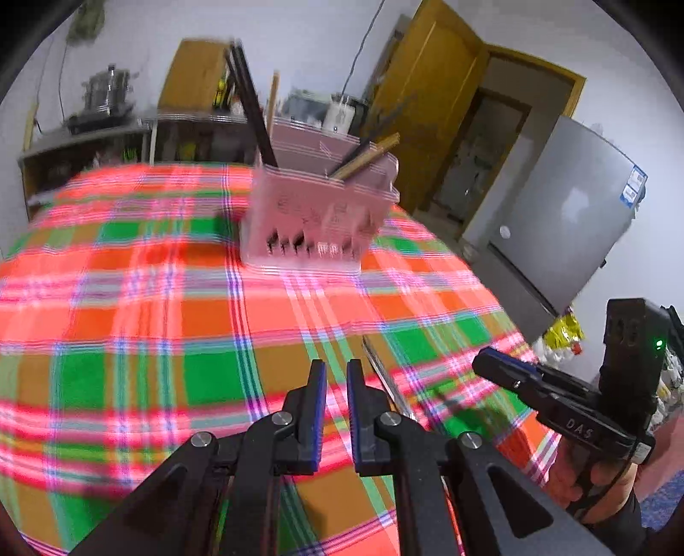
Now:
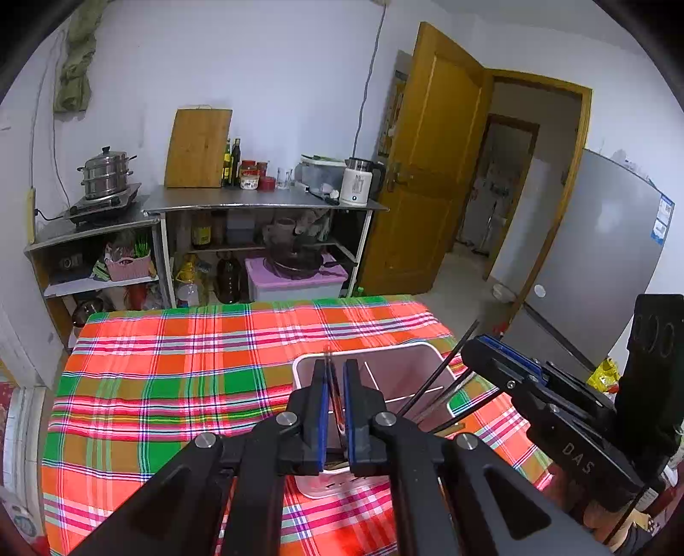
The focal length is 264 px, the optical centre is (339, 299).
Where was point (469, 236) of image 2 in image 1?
[447, 200]
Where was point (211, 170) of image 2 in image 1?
[205, 96]
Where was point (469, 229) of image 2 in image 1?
[447, 193]
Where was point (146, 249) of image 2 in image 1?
[134, 156]
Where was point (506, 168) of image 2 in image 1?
[492, 143]
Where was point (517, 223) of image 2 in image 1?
[494, 191]
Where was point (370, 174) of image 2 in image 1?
[353, 110]
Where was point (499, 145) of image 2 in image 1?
[489, 120]
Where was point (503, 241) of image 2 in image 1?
[479, 206]
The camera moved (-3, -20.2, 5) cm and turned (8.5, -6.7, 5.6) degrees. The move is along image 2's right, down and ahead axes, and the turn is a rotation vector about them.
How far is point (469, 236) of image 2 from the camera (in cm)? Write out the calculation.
In image 1: (447, 200)
Lens distortion: too large to triangulate
Depth ≈ 345.7 cm
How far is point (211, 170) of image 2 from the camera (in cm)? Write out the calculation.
In image 1: (205, 96)
Lens distortion: too large to triangulate
Depth ≈ 114.1 cm
